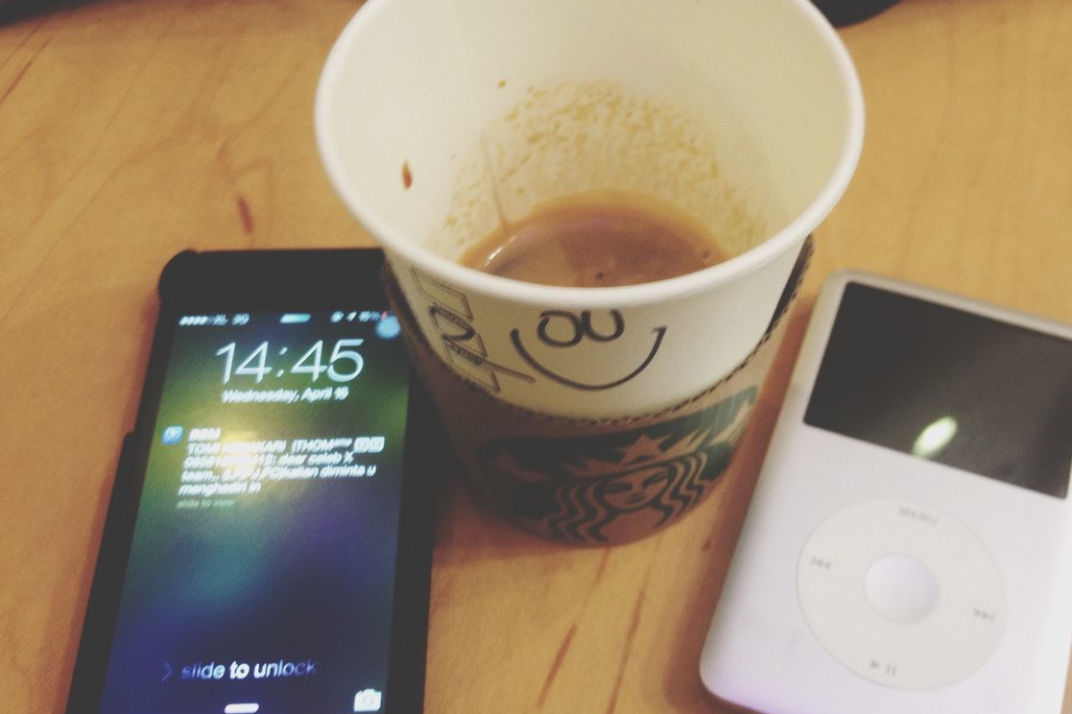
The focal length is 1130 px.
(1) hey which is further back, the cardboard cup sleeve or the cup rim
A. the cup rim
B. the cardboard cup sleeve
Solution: B
